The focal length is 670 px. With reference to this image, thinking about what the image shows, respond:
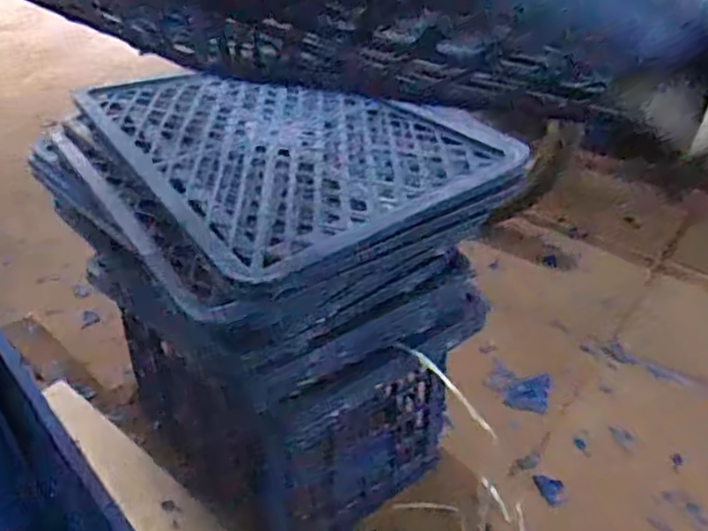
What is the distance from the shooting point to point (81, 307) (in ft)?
4.68

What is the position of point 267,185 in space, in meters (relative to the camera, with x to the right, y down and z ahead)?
(-0.095, -0.088, 0.726)

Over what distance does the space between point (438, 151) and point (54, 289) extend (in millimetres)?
1116

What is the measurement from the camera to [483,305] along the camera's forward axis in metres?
0.91

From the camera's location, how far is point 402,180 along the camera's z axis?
0.72 meters

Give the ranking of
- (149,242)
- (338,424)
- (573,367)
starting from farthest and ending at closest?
1. (573,367)
2. (338,424)
3. (149,242)

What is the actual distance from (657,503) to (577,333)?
430 mm

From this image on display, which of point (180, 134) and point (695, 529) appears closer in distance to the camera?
point (180, 134)

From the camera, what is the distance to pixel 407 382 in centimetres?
104.2

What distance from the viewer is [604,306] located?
1448 millimetres

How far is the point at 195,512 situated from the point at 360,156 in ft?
1.71

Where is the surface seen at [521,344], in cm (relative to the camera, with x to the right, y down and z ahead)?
(31.2, 14.8, 128.3)

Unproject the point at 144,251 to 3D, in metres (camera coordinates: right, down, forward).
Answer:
(-0.210, -0.014, 0.656)

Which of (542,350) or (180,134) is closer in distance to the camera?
(180,134)

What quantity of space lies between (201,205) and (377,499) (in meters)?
0.56

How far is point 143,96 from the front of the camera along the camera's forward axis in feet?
2.98

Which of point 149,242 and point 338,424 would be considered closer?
point 149,242

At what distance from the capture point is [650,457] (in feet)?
3.68

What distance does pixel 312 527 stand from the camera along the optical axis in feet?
3.10

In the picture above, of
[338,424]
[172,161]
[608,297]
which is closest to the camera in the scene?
[172,161]

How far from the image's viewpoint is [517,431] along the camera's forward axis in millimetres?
1152

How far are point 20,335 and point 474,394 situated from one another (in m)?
0.83

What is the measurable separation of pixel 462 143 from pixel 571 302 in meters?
0.77
